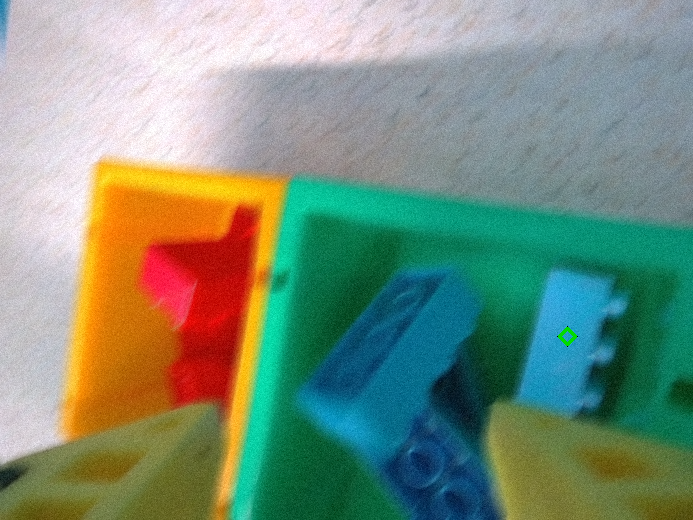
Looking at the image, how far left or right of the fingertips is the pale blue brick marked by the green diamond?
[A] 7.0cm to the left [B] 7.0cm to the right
[B]
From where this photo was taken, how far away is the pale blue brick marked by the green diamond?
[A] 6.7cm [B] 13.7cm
[B]
